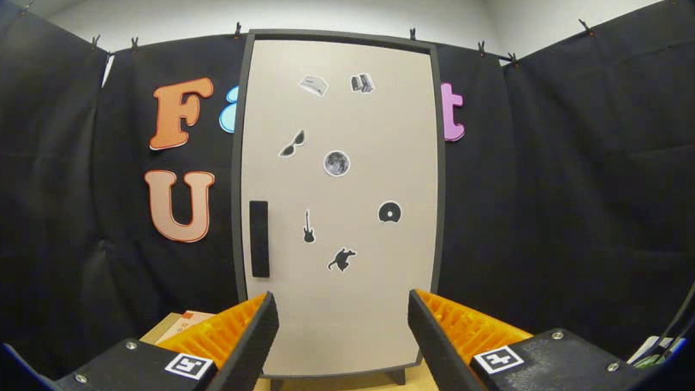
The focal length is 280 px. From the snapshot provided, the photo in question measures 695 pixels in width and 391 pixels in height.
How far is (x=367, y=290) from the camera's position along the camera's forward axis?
474mm

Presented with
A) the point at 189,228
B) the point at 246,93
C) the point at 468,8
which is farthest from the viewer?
the point at 468,8

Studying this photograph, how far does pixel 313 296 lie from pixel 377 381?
38.8cm

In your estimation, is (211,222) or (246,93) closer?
(246,93)

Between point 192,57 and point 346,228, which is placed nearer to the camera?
point 346,228

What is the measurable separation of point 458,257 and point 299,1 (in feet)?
5.835

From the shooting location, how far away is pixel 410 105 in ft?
1.536

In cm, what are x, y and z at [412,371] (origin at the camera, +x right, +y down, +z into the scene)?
(17.5, 54.3, 59.3)

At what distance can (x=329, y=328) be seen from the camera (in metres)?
0.472

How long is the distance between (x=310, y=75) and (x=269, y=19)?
3.992 feet

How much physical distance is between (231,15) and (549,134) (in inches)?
67.14

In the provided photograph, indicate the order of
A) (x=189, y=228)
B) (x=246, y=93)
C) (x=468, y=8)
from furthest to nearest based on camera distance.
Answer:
(x=468, y=8)
(x=189, y=228)
(x=246, y=93)

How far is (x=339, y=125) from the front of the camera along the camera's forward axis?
17.68 inches

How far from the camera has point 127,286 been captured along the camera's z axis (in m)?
0.856

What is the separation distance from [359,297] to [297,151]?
30.9cm

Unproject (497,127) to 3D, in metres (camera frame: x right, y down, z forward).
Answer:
(0.654, -0.329, 1.058)

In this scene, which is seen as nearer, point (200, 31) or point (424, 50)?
point (424, 50)

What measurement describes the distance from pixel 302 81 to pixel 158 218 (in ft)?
2.798

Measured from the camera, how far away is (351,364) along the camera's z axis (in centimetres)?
49.8

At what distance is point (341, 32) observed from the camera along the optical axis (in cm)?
45.1

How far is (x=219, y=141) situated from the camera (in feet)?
3.038

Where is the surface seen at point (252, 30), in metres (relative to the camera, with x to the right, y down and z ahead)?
(-0.178, -0.357, 0.421)

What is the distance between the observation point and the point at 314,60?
0.439 meters
